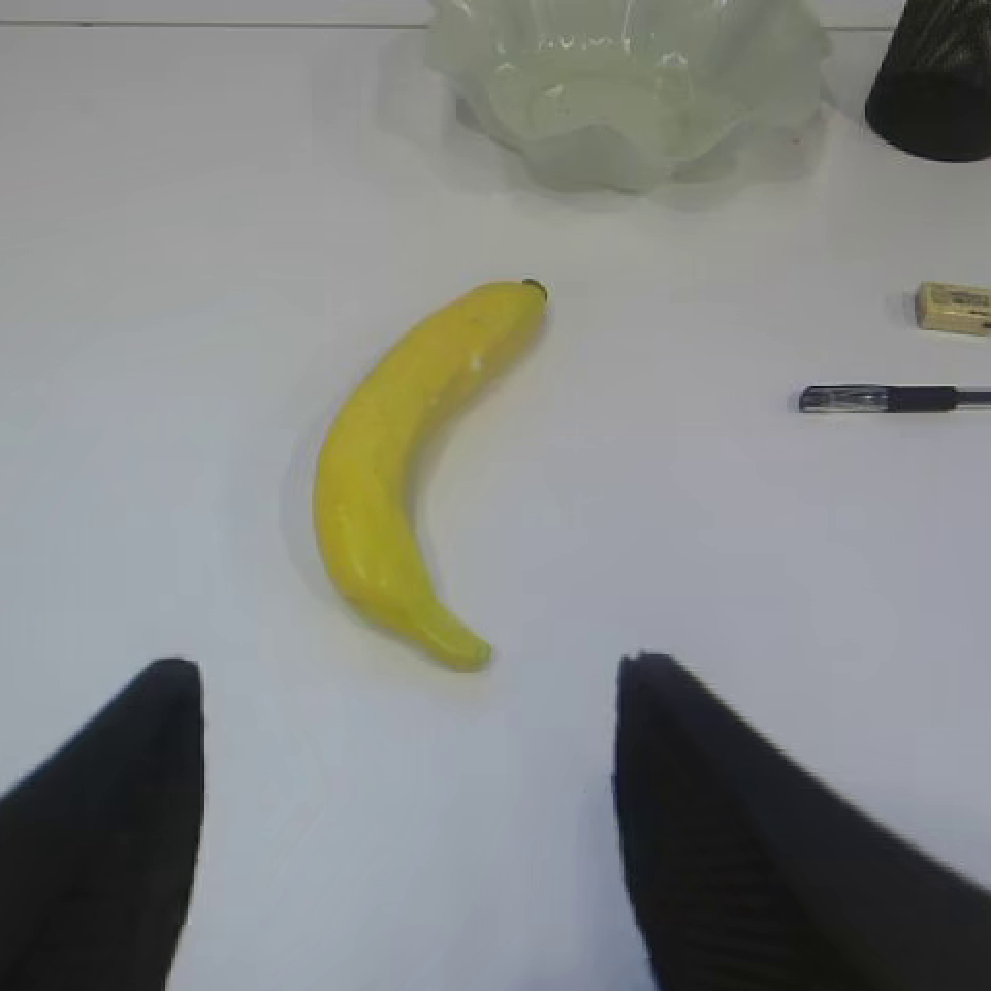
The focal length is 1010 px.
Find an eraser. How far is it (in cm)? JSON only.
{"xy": [958, 308], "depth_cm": 47.9}
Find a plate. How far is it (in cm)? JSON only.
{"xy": [632, 93], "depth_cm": 60.8}
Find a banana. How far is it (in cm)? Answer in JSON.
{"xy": [401, 471], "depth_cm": 40.0}
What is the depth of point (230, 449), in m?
0.444
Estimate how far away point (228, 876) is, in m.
0.332
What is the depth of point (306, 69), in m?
0.631
